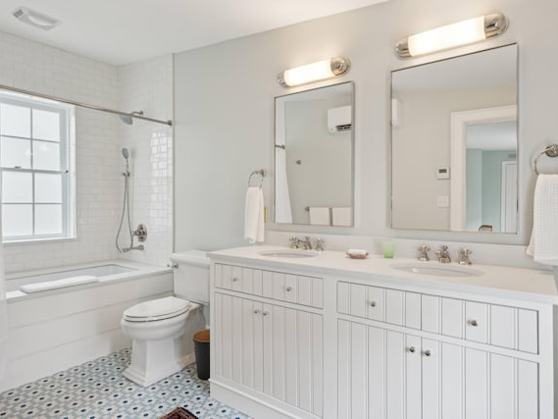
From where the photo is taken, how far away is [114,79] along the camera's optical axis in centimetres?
371

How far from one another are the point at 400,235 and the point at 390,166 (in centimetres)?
42

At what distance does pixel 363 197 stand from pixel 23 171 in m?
2.95

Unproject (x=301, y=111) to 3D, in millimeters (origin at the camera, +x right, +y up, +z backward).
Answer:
(159, 689, -2511)

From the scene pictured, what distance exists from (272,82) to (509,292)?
205 centimetres

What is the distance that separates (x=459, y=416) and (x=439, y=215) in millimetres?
1001

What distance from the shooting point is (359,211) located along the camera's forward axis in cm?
230

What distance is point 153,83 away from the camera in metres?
3.45

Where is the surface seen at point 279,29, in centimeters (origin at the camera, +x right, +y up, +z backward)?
(0, 132, -263)

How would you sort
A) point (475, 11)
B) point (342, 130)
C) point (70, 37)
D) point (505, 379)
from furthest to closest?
point (70, 37)
point (342, 130)
point (475, 11)
point (505, 379)

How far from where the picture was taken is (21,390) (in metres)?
2.34

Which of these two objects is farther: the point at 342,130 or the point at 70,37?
the point at 70,37

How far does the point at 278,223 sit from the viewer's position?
2.65 meters

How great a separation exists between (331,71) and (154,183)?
203cm

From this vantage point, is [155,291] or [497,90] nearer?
[497,90]

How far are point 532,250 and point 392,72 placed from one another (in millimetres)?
1233

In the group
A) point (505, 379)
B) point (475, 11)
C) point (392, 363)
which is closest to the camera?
point (505, 379)

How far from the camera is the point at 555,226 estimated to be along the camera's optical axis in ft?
5.36

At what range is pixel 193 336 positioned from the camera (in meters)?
2.69

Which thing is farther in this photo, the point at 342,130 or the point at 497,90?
the point at 342,130

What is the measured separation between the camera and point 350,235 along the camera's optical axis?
2332 millimetres

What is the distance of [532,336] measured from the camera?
4.23 ft

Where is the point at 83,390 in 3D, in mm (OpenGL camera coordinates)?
(-1270, -1175, -2333)
